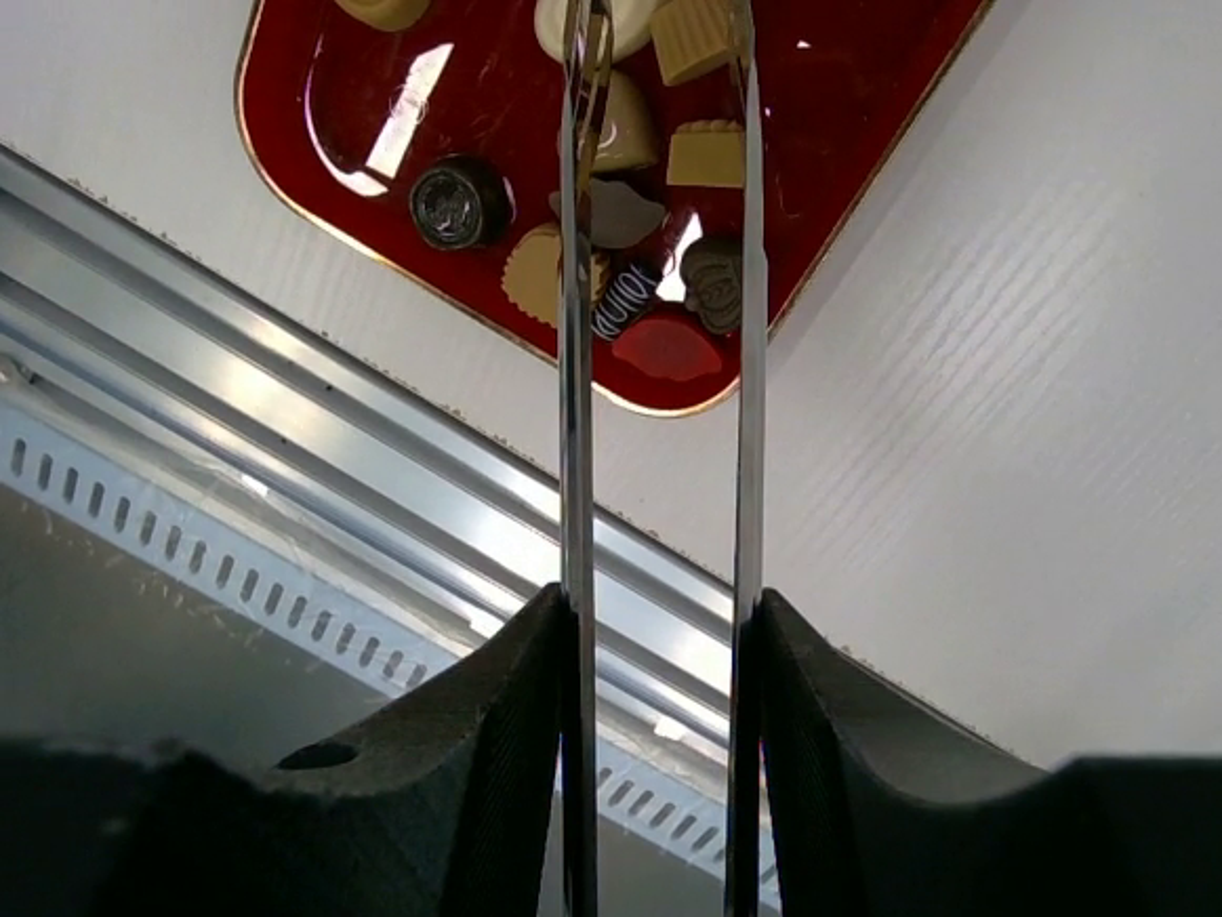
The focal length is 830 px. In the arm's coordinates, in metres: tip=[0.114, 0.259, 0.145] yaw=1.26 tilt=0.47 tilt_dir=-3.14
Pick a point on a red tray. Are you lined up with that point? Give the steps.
Red tray: pixel (852, 68)
Going straight down, the gripper lands at: (728, 408)
Error right in the picture ≈ 0.029 m
Error up in the picture ≈ 0.095 m
Picture right, in the arm's axes = (cos(yaw), sin(yaw)) = (cos(1.26), sin(1.26)) = (0.306, 0.952)
Picture up, in the arm's axes = (-sin(yaw), cos(yaw)) = (-0.952, 0.306)
Move = error right × picture right + error up × picture up = 0.029 × (0.306, 0.952) + 0.095 × (-0.952, 0.306) = (-0.082, 0.057) m
New position = tip + move = (0.114, 0.259) + (-0.082, 0.057) = (0.032, 0.316) m
Distance to move = √((-0.082)² + 0.057²) = 0.100 m
Lined up (within 0.02 m)? 0.100 ≥ 0.02, so no
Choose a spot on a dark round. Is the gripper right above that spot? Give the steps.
Dark round: pixel (459, 198)
Going straight down, the gripper lands at: (728, 408)
Error right in the picture ≈ -0.079 m
Error up in the picture ≈ 0.061 m
Picture right, in the arm's axes = (cos(yaw), sin(yaw)) = (cos(1.26), sin(1.26)) = (0.306, 0.952)
Picture up, in the arm's axes = (-sin(yaw), cos(yaw)) = (-0.952, 0.306)
Move = error right × picture right + error up × picture up = -0.079 × (0.306, 0.952) + 0.061 × (-0.952, 0.306) = (-0.082, -0.057) m
New position = tip + move = (0.114, 0.259) + (-0.082, -0.057) = (0.032, 0.202) m
Distance to move = √((-0.082)² + (-0.057)²) = 0.100 m
Lined up (within 0.02 m)? 0.100 ≥ 0.02, so no
